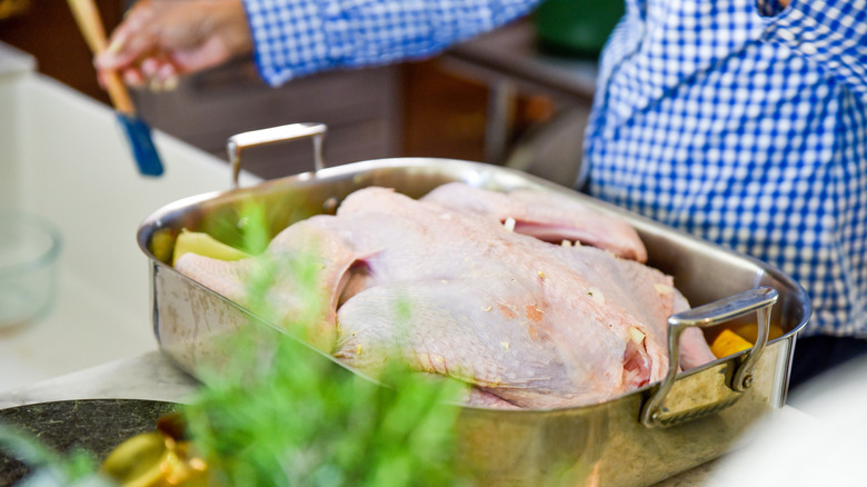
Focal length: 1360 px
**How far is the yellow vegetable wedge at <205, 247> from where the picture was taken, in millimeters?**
About 1010mm from the camera.

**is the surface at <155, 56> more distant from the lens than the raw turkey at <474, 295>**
Yes

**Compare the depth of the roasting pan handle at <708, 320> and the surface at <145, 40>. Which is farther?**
Probably the surface at <145, 40>.

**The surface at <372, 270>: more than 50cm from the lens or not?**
Yes

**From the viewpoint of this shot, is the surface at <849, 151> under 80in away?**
Yes

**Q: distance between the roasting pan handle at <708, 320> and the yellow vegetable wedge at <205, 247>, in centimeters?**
I get 38.7cm.

